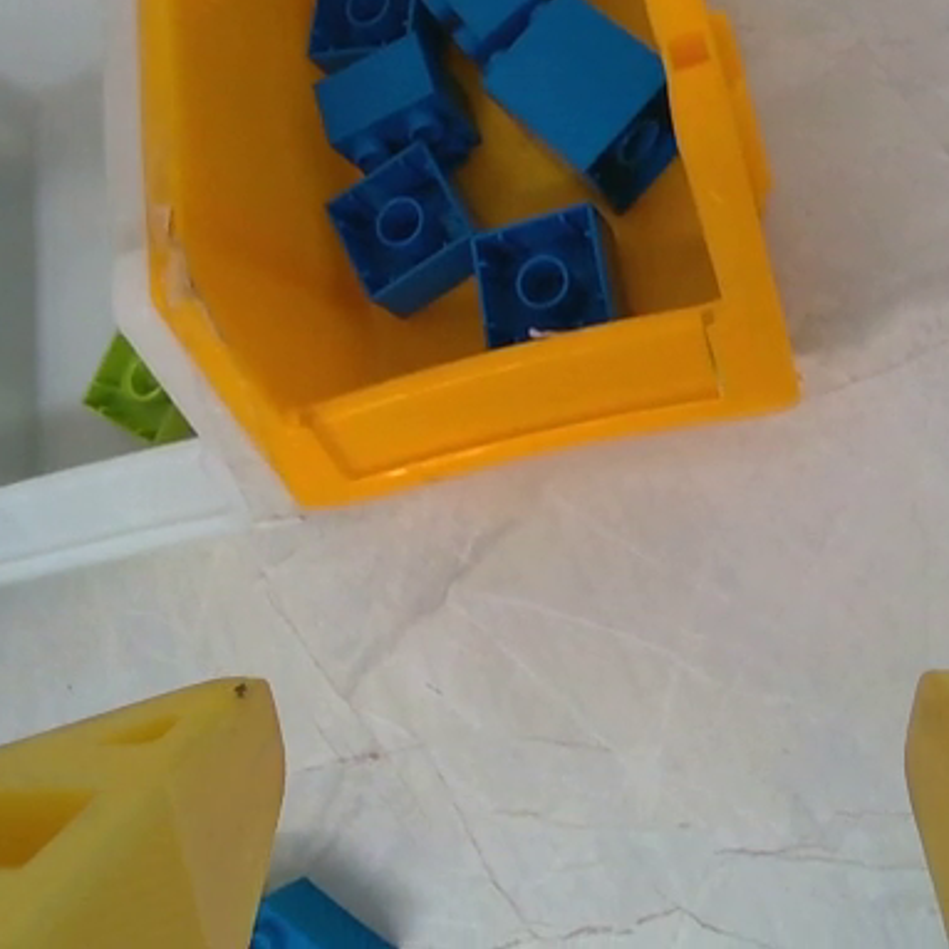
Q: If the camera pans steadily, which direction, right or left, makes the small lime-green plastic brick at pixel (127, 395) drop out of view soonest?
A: right
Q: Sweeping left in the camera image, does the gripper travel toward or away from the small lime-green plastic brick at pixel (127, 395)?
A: toward
